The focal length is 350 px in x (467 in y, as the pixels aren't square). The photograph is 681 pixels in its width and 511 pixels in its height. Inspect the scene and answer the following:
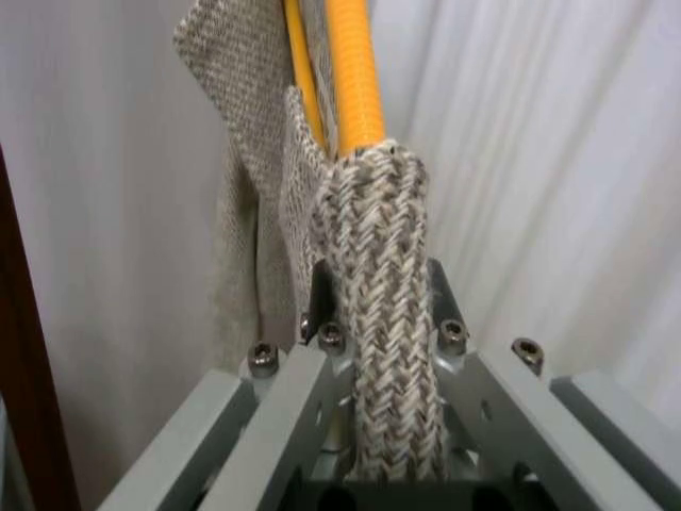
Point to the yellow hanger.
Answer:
[351, 76]

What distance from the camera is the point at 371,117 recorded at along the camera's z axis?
11.7 cm

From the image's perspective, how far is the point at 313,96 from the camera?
0.499 feet
